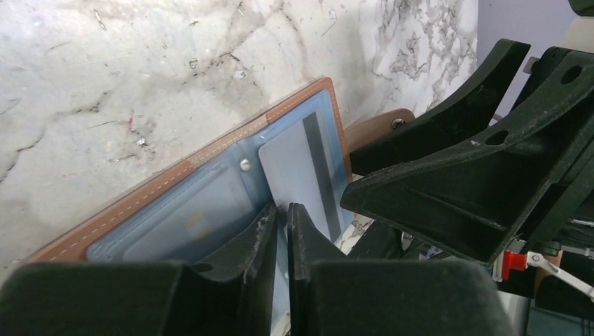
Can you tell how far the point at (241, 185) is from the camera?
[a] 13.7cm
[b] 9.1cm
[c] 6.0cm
a
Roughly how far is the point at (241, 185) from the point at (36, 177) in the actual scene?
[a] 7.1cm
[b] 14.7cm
a
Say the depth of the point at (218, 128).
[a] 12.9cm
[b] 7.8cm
a
